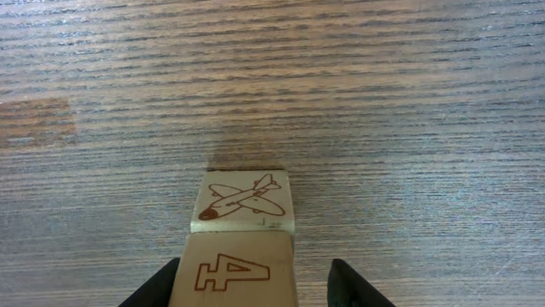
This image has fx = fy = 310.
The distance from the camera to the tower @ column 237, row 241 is 8.4 cm.
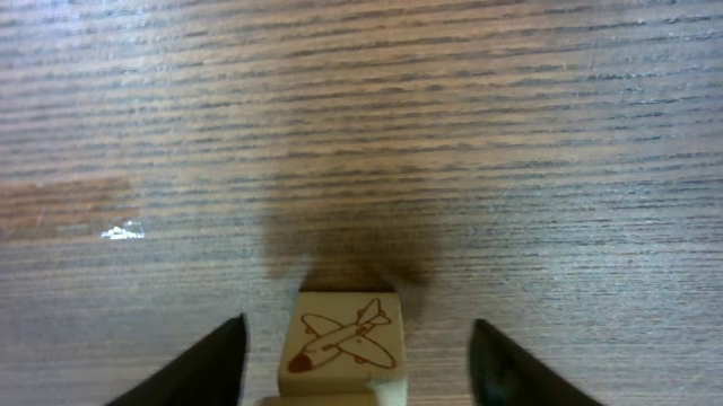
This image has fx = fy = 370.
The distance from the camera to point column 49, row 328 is 12.0 cm.
